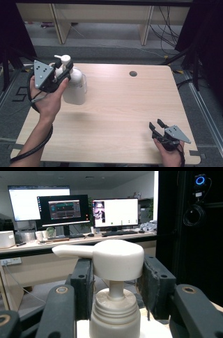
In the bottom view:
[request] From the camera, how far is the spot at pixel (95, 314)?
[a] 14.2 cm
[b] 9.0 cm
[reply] b
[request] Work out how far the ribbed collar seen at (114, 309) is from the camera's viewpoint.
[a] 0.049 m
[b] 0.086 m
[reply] b
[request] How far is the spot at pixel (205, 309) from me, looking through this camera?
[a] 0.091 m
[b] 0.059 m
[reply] b
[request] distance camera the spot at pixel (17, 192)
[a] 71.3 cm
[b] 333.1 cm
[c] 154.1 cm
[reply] b
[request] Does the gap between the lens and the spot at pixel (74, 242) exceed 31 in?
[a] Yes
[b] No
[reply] a
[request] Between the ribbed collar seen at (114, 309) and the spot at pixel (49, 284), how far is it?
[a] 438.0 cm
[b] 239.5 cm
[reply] b
